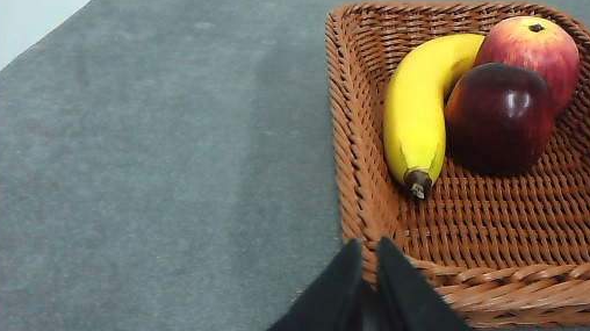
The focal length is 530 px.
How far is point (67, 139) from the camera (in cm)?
34.5
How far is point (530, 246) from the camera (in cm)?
27.3
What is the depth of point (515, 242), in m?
0.27
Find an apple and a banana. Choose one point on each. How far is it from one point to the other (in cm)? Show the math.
Apple: pixel (498, 117), depth ≈ 29.6 cm
Banana: pixel (429, 71), depth ≈ 34.7 cm
Offset across the image ≈ 4.6 cm
Depth offset = 34.7 − 29.6 = 5.1 cm
Total distance = √(offset across the image² + depth offset²) = √(4.6² + 5.1²) = 6.9 cm
